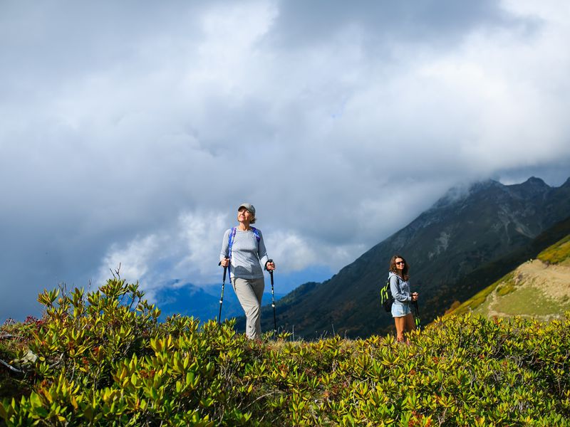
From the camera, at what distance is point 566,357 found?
23.2 ft

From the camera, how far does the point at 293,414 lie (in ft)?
12.1

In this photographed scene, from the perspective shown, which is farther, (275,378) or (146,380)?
(275,378)

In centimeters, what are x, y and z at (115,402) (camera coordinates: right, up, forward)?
(-137, -153, 279)

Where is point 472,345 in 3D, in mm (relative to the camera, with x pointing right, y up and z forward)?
(3998, -2826, 7359)

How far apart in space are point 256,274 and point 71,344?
489 cm

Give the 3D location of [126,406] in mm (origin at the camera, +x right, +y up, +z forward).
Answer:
(-1239, -1506, 2689)

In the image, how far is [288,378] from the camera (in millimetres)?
4398

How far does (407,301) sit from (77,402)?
30.5 ft

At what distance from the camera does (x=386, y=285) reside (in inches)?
419

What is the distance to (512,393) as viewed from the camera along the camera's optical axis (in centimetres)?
505

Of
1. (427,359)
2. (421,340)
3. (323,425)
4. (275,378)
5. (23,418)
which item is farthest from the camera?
(421,340)

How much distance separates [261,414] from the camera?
13.4ft

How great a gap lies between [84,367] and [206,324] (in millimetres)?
1888

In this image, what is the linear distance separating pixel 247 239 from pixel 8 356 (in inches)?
193

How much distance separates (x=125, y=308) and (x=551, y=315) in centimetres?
4584

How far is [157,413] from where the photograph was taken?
2.79 metres

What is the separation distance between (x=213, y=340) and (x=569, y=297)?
154ft

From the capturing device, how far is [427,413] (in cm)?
430

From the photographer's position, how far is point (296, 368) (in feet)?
15.2

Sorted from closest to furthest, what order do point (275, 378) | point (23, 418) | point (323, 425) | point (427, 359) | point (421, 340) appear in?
point (23, 418), point (323, 425), point (275, 378), point (427, 359), point (421, 340)

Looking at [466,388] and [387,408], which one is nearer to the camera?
[387,408]

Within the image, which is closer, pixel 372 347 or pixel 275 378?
pixel 275 378
